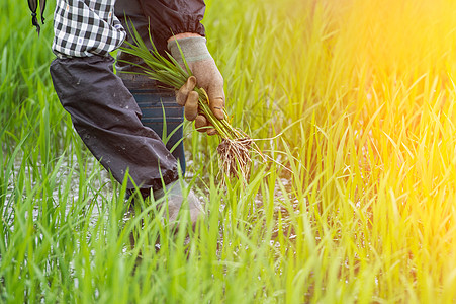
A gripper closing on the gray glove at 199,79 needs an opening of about 0.08 m.
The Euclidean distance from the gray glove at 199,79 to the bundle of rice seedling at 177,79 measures 0.04 m.
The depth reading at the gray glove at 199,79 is 1.71 m.
